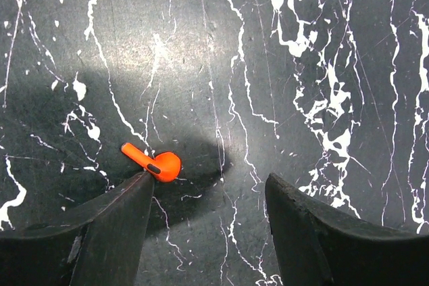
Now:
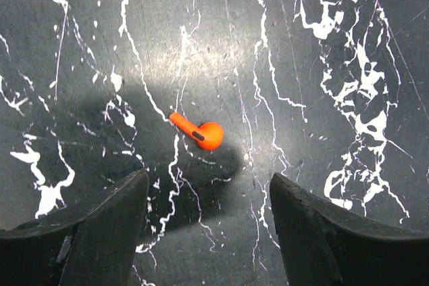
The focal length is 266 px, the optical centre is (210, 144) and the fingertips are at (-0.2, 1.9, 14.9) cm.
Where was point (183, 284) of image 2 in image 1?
out of view
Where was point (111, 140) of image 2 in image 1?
[71, 155]
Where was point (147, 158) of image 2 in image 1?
[112, 174]
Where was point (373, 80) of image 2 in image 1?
[340, 99]
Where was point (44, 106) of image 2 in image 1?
out of view
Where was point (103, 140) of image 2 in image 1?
[61, 154]
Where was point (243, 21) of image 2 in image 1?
[221, 33]
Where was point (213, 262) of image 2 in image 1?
[179, 281]
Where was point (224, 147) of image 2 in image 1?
[195, 163]
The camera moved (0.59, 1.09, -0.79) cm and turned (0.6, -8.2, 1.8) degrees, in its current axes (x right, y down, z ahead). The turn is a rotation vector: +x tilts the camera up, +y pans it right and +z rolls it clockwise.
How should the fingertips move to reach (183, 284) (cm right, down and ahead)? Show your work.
Match in image 1: out of view, so can't triangulate
Depth ~ 17.8 cm
Right of the camera = (x - centre x) * depth / focal length = (183 - 210) * 17.8 / 266 = -1.8 cm
Down from the camera = (y - centre y) * depth / focal length = (284 - 144) * 17.8 / 266 = 9.4 cm
Offset = (right, down, depth) - fingertips = (-1.8, 9.4, 17.8) - (-0.2, 1.9, 14.9) = (-1.6, 7.5, 2.9) cm
Would closing now pinch that exact spot? no
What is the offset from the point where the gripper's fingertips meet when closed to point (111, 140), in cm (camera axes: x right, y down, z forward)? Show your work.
Match in image 1: (71, 155)
Lens distortion: small
Without the rotation = (71, 155) rotated by (-0.6, 8.2, -1.8) degrees = (117, 161)
Disparity in y = 161 - 140 = 21 px
Pixels from centre = 161 - 144 = 17 px
Depth = (focal length * move down - pixels from centre * move ahead) / disparity = (266 * 1.09 - 17 * (-0.79)) / 21 = (289.94 - (-13.43)) / 21 = 303.37 / 21 = 14.4 cm
Right of the camera = (x - centre x) * depth / focal length = (111 - 210) * 14.4 / 266 = -5.4 cm
Down from the camera = (y - centre y) * depth / focal length = (140 - 144) * 14.4 / 266 = -0.2 cm
Offset = (right, down, depth) - fingertips = (-5.4, -0.2, 14.4) - (-0.2, 1.9, 14.9) = (-5.2, -2.1, -0.5) cm
Would closing now pinch that exact spot? no
